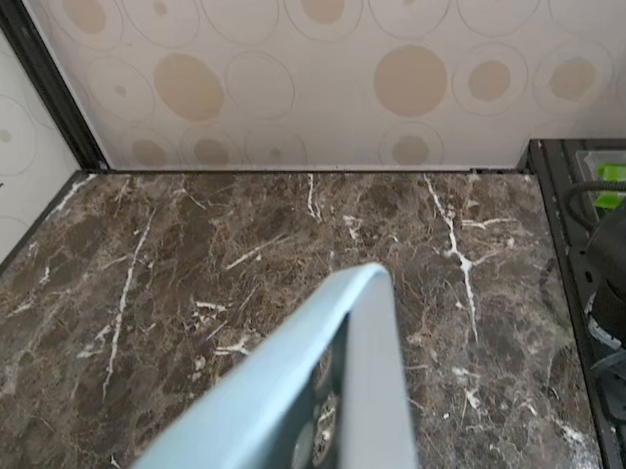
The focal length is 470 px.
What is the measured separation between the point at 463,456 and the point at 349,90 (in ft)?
1.592

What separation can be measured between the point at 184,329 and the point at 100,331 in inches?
3.94

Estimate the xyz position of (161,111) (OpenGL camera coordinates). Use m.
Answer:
(-0.236, 0.182, -0.787)

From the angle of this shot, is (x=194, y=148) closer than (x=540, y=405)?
No

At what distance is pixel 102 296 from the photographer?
612mm

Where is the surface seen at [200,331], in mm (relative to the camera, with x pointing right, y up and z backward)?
(-123, -102, -549)

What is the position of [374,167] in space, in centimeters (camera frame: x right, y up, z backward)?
(10.4, 10.4, -77.2)

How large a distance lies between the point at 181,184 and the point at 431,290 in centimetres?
41.5

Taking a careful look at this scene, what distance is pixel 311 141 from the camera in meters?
0.766

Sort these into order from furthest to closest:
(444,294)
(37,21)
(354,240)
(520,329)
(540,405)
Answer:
1. (37,21)
2. (354,240)
3. (444,294)
4. (520,329)
5. (540,405)

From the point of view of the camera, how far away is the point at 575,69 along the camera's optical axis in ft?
1.975

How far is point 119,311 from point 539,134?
0.615m

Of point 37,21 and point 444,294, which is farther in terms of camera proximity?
point 37,21

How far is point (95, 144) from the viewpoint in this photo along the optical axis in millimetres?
849

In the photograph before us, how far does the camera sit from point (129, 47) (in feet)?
2.370

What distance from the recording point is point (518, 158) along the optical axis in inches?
27.83

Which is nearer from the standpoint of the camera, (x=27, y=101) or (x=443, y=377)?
(x=443, y=377)

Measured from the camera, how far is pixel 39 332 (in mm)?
589

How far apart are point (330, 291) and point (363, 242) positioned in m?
0.516

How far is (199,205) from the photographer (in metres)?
0.700

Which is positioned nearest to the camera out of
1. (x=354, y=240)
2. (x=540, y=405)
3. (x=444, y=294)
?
(x=540, y=405)

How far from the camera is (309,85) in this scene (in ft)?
2.303

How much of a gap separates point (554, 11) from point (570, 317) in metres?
0.358
